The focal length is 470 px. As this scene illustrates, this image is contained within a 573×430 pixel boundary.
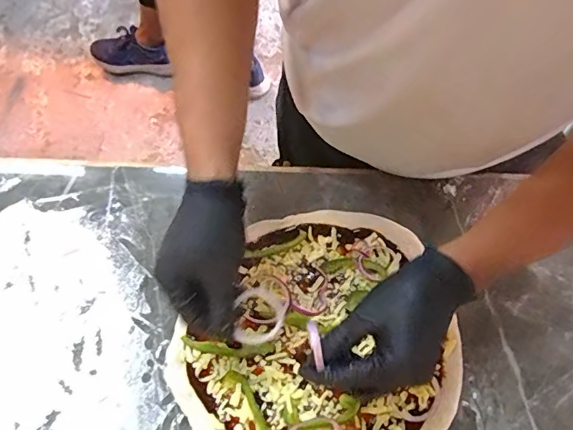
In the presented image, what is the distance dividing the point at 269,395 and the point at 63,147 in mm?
1377

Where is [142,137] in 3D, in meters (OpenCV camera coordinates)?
(-0.466, -0.251, 1.601)

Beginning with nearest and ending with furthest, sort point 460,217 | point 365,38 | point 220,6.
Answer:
point 365,38 → point 220,6 → point 460,217

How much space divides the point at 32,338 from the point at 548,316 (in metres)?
0.577

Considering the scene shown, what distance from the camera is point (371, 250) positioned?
520 millimetres

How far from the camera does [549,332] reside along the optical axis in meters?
0.495

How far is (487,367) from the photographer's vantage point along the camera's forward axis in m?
0.488

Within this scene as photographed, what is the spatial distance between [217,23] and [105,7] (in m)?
1.595

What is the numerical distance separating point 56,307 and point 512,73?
51.3 centimetres

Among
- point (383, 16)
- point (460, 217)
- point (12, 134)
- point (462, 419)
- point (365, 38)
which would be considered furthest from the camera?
point (12, 134)

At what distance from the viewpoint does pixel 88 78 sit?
167.7 cm

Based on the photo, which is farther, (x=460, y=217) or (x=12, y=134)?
(x=12, y=134)

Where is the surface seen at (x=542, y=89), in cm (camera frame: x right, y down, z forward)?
(17.3, -8.4, 30.9)

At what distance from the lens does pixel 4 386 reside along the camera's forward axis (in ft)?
1.749

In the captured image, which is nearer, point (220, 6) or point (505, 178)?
point (220, 6)

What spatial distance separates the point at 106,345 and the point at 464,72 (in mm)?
455

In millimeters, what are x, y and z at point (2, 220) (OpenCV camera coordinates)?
(-330, 8, 581)

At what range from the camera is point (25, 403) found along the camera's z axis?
1.717ft

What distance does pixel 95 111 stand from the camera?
164.9cm

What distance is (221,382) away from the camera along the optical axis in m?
0.499

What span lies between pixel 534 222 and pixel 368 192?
0.699 ft

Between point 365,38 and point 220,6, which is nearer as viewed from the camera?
point 365,38

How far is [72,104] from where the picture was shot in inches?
65.44
